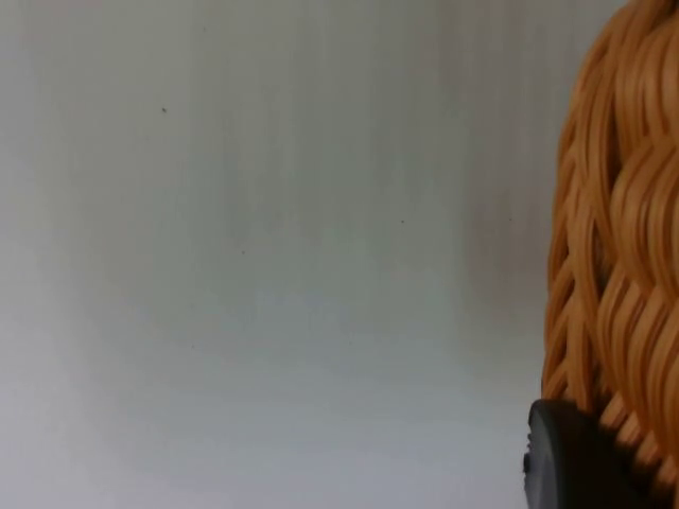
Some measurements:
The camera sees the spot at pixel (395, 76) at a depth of 224 mm.
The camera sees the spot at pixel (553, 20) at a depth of 242 mm.
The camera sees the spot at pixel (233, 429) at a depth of 227 mm.
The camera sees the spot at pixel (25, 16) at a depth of 178 mm.
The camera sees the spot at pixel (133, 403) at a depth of 212 mm.
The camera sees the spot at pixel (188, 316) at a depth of 213 mm.
